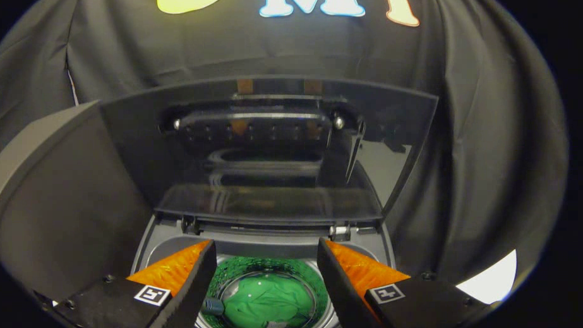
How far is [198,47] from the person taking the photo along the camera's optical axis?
1.856 ft

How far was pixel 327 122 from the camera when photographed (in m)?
0.181

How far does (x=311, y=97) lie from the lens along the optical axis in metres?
0.169

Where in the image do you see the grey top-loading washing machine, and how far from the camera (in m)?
(148, 246), 0.229 m

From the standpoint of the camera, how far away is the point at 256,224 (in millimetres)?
277

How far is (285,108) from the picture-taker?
0.173 m

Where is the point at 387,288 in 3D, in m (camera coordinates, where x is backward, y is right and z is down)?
(-0.073, 0.047, 0.067)

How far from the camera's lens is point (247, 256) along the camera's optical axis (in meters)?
0.284

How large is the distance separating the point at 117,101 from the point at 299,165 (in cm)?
21.9

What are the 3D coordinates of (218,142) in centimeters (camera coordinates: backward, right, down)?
(-19.4, -7.2, -2.4)

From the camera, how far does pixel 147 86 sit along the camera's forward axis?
61.8cm

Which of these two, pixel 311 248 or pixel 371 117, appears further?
pixel 311 248

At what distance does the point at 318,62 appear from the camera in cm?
62.2

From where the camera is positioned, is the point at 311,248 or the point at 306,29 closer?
the point at 311,248

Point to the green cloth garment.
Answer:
(268, 303)

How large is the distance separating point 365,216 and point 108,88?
101.8 centimetres

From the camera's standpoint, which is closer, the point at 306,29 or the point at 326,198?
the point at 326,198

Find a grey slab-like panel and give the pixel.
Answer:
(56, 206)

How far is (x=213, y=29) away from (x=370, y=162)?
710 mm

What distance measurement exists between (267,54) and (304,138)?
0.577 metres
